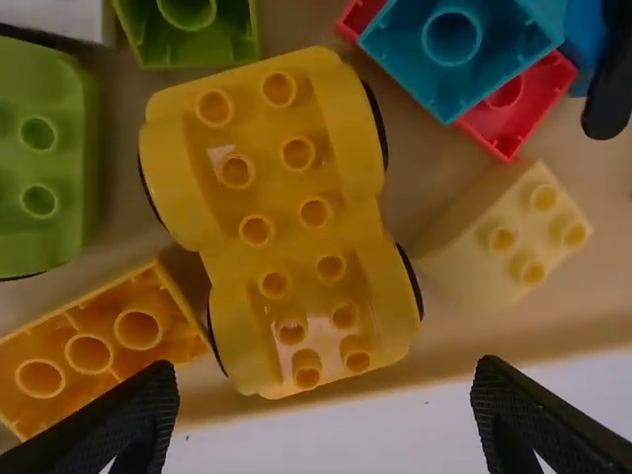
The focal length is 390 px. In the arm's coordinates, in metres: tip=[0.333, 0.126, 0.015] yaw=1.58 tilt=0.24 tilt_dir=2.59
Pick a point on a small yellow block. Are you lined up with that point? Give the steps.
Small yellow block: at (497, 244)
Where the gripper would land: (319, 348)
Offset right in the picture: about 0.056 m
Offset up in the picture: about 0.026 m
Picture right, in the arm's axes = (cos(yaw), sin(yaw)) = (cos(1.58), sin(1.58)) = (-0.009, 1.000)
Picture up, in the arm's axes = (-sin(yaw), cos(yaw)) = (-1.000, -0.009)
Move = offset right * picture right + offset up * picture up = 0.056 * (-0.009, 1.000) + 0.026 * (-1.000, -0.009) = (-0.027, 0.056) m
Goal = tip + move = (0.333, 0.126) + (-0.027, 0.056) = (0.306, 0.182) m
Length of the move = sqrt((-0.027)^2 + 0.056^2) = 0.062 m
Lined up (within 0.02 m)? 0.062 >= 0.02, so no
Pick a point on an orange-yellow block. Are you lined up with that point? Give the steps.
Orange-yellow block: at (262, 160)
Where the gripper would land: (319, 348)
Offset right in the picture: about -0.014 m
Offset up in the picture: about 0.052 m
Picture right, in the arm's axes = (cos(yaw), sin(yaw)) = (cos(1.58), sin(1.58)) = (-0.009, 1.000)
Picture up, in the arm's axes = (-sin(yaw), cos(yaw)) = (-1.000, -0.009)
Move = offset right * picture right + offset up * picture up = -0.014 * (-0.009, 1.000) + 0.052 * (-1.000, -0.009) = (-0.052, -0.014) m
Goal = tip + move = (0.333, 0.126) + (-0.052, -0.014) = (0.281, 0.112) m
Length of the move = sqrt((-0.052)^2 + (-0.014)^2) = 0.054 m
Lined up (within 0.02 m)? 0.054 >= 0.02, so no
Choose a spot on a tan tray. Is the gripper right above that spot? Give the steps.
Tan tray: at (580, 313)
Where the gripper would land: (319, 348)
Offset right in the picture: about 0.107 m
Offset up in the picture: about -0.008 m (measured parallel to the ground, though from here the point appears above the landing spot)
Picture right, in the arm's axes = (cos(yaw), sin(yaw)) = (cos(1.58), sin(1.58)) = (-0.009, 1.000)
Picture up, in the arm's axes = (-sin(yaw), cos(yaw)) = (-1.000, -0.009)
Move = offset right * picture right + offset up * picture up = 0.107 * (-0.009, 1.000) + (-0.008) * (-1.000, -0.009) = (0.007, 0.107) m
Goal = tip + move = (0.333, 0.126) + (0.007, 0.107) = (0.340, 0.233) m
Length of the move = sqrt(0.007^2 + 0.107^2) = 0.107 m
Lined up (within 0.02 m)? 0.107 >= 0.02, so no
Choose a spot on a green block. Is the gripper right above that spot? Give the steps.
Green block: at (172, 34)
Where the gripper would land: (319, 348)
Offset right in the picture: about -0.036 m
Offset up in the picture: about 0.084 m
Picture right, in the arm's axes = (cos(yaw), sin(yaw)) = (cos(1.58), sin(1.58)) = (-0.009, 1.000)
Picture up, in the arm's axes = (-sin(yaw), cos(yaw)) = (-1.000, -0.009)
Move = offset right * picture right + offset up * picture up = -0.036 * (-0.009, 1.000) + 0.084 * (-1.000, -0.009) = (-0.084, -0.037) m
Goal = tip + move = (0.333, 0.126) + (-0.084, -0.037) = (0.249, 0.089) m
Length of the move = sqrt((-0.084)^2 + (-0.037)^2) = 0.092 m
Lined up (within 0.02 m)? 0.092 >= 0.02, so no
